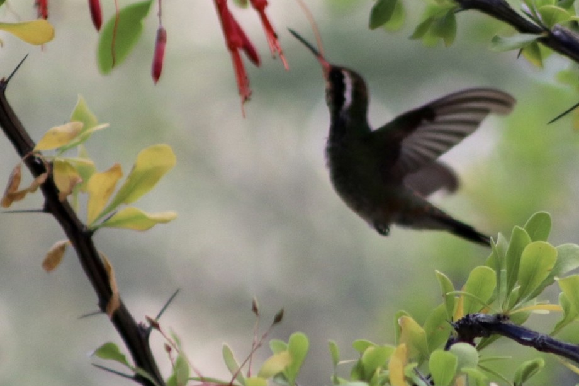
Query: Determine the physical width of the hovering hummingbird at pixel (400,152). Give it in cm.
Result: 5.0 centimetres or so.
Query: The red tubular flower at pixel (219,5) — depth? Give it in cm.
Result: Depth: 27.4 centimetres.
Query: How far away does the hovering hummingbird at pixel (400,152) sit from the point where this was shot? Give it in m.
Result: Maybe 0.354 metres.
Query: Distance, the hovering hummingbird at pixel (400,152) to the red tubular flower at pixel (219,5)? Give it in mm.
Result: Straight line: 99 millimetres.
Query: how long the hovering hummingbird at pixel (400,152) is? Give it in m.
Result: Somewhere around 0.089 metres.
